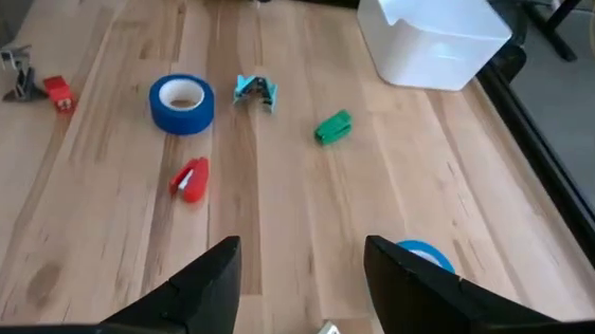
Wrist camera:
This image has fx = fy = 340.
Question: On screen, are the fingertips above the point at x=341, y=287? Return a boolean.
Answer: True.

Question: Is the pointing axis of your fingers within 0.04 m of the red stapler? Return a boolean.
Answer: false

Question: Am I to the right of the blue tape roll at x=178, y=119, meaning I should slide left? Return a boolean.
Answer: true

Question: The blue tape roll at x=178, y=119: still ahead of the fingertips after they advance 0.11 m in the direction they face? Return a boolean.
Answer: true

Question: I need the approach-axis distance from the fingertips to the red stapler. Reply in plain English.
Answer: Around 0.175 m forward.

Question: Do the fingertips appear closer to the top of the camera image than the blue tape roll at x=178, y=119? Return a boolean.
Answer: False.

